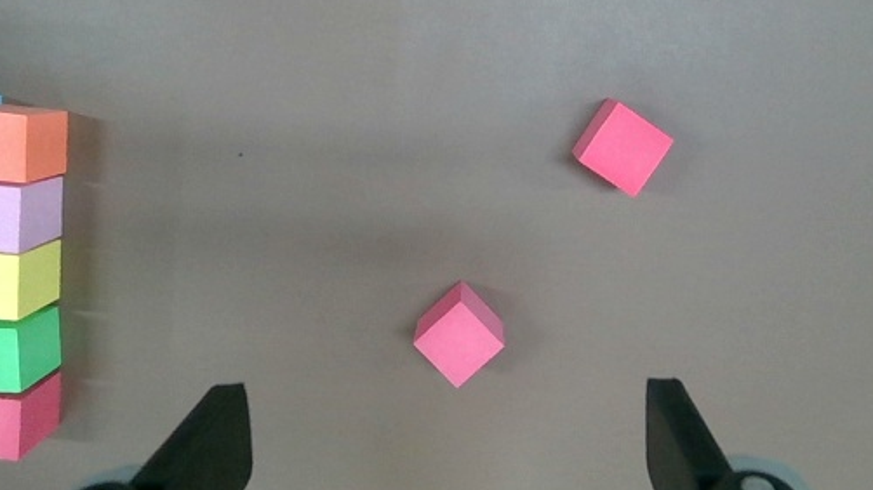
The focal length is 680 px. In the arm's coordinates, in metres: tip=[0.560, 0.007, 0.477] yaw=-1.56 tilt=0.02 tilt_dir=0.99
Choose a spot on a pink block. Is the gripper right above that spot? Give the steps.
Pink block: at (459, 332)
Spot straight below the gripper: (485, 158)
Gap right in the image ≈ -0.024 m
Gap up in the image ≈ -0.150 m
Image right, in the arm's axes = (cos(yaw), sin(yaw)) = (cos(-1.56), sin(-1.56)) = (0.011, -1.000)
Image up, in the arm's axes = (-sin(yaw), cos(yaw)) = (1.000, 0.011)
Move = gap right × image right + gap up × image up = -0.024 × (0.011, -1.000) + (-0.150) × (1.000, 0.011) = (-0.150, 0.022) m
Goal = tip + move = (0.560, 0.007) + (-0.150, 0.022) = (0.410, 0.029) m
Length of the move = √((-0.150)² + 0.022²) = 0.152 m
Lined up (within 0.02 m)? 0.152 ≥ 0.02, so no
